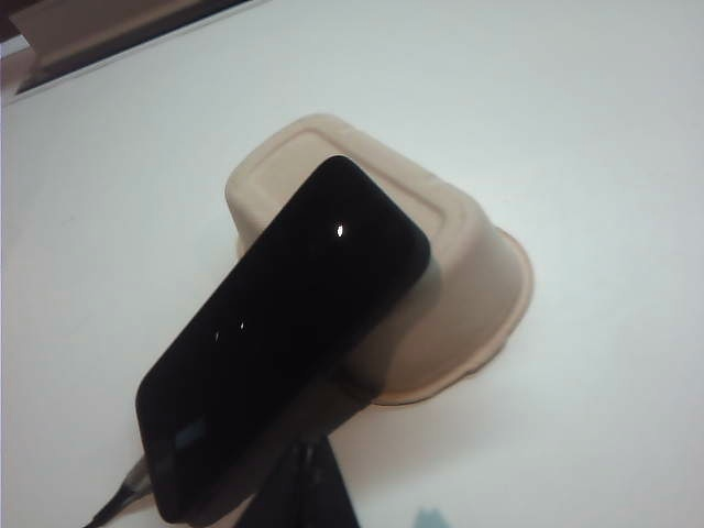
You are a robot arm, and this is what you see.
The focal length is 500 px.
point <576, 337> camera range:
21.9 cm
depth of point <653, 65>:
29.4 cm
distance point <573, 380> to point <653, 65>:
20.3 cm
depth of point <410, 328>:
20.8 cm
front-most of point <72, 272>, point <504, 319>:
point <504, 319>
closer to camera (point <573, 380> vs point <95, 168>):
point <573, 380>
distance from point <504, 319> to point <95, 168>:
38.5 cm
